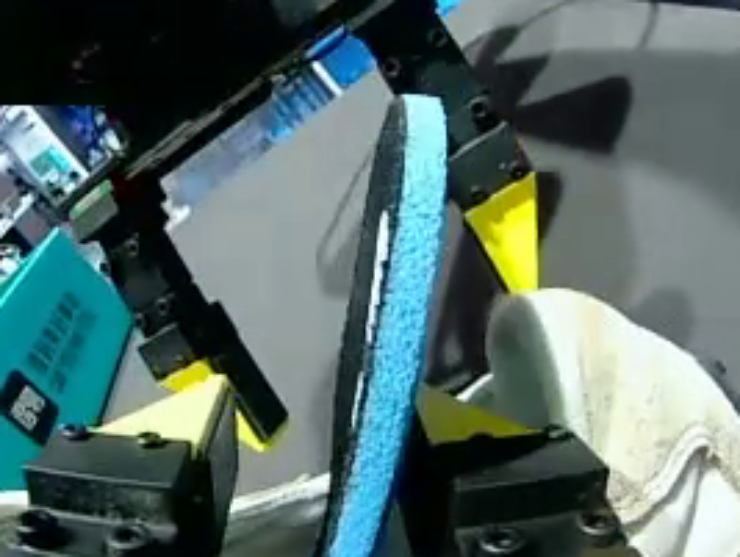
**Question:** Give the depth of the spot at (539, 31) relative to the camera.
**Answer:** About 51.9 cm.

**Question:** Pick the farther one: the spot at (564, 253) or the spot at (566, 90).
**Answer:** It would be the spot at (566, 90).

**Question:** Find the distance between the spot at (1, 131) and the camera.
**Answer:** It's about 454.8 cm away.

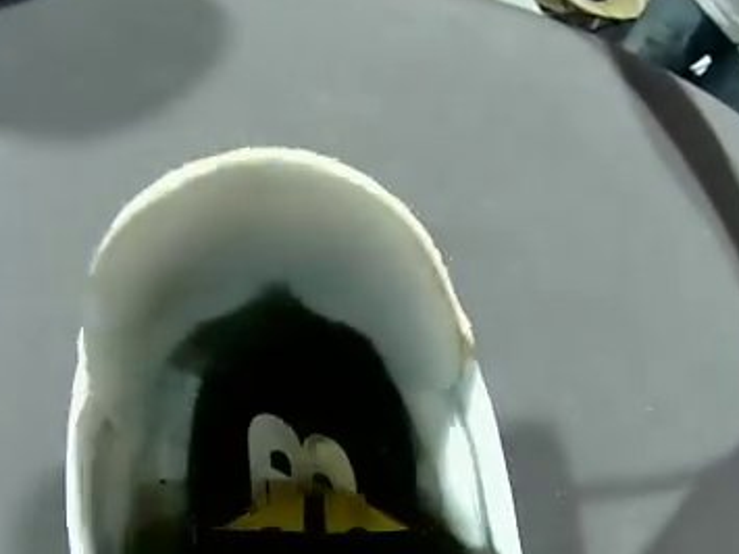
**Question:** Give the depth of the spot at (19, 161) relative to the camera.
**Answer:** About 15.1 cm.

**Question:** Pick the farther one: the spot at (496, 498) or the spot at (146, 13).
**Answer:** It would be the spot at (146, 13).

**Question:** Find the distance between the spot at (525, 407) and the camera.
**Answer:** It's about 16.7 cm away.

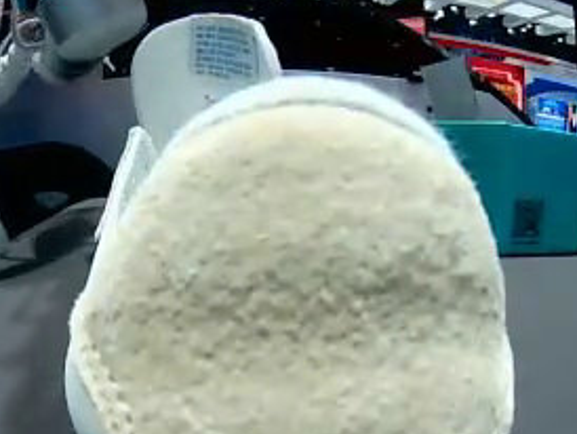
**Question:** Give the depth of the spot at (424, 20) relative to the camera.
**Answer:** About 568.5 cm.

**Question:** Pick the farther one: the spot at (535, 70) or the spot at (118, 97).
**Answer:** It would be the spot at (535, 70).

**Question:** Find the distance between the spot at (192, 376) and the camera.
**Answer:** It's about 5.2 cm away.

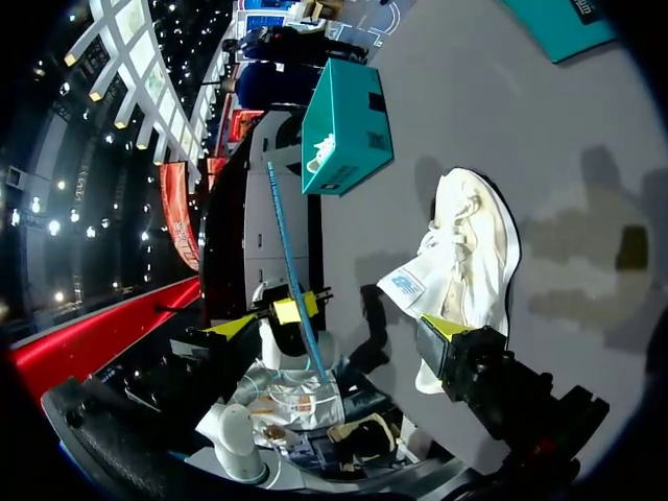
**Question:** Give the depth of the spot at (397, 344) relative to the camera.
**Answer:** About 46.3 cm.

**Question:** Pick the farther one: the spot at (440, 398) or the spot at (348, 193).
**Answer:** It would be the spot at (348, 193).

**Question:** Find the distance between the spot at (285, 105) and the camera.
**Answer:** It's about 265.2 cm away.

